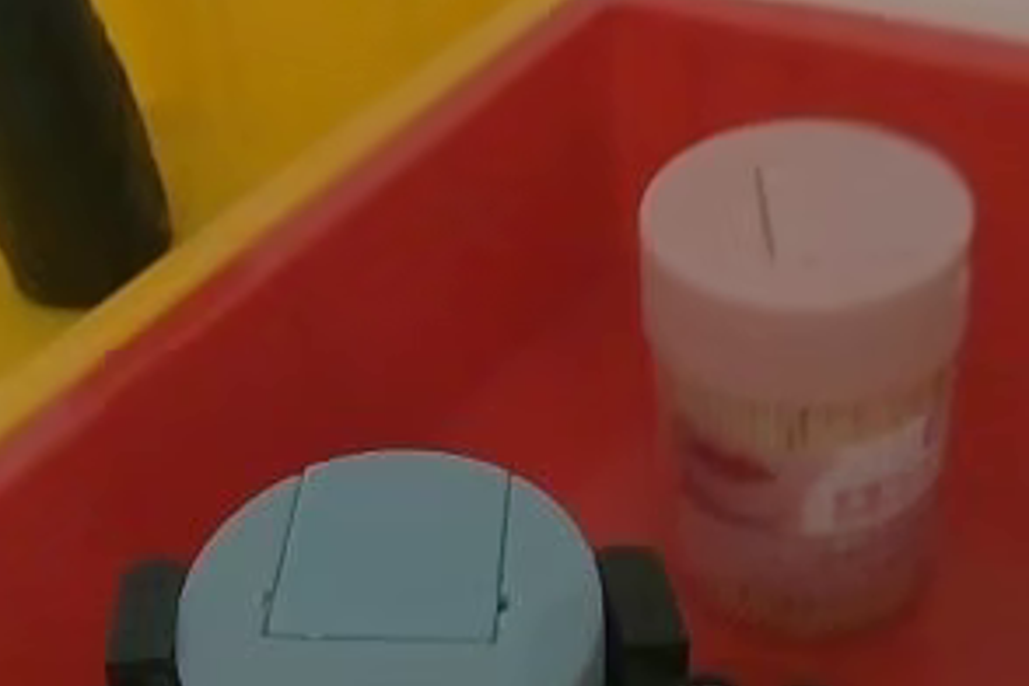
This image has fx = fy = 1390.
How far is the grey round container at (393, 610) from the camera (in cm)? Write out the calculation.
Actual span ≈ 4.8 cm
Edges: (180, 668), (600, 668)
Span in the image = 600 - 180 = 420 px
Distance = focal length × actual span / span in the image = 1390 × 4.8 / 420 = 15.9 cm
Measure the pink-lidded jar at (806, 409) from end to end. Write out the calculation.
Actual span ≈ 8.9 cm
Edges: (806, 120), (806, 631)
Span in the image = 631 - 120 = 511 px
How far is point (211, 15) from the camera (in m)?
0.408
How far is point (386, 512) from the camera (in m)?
0.171
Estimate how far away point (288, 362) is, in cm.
25.8
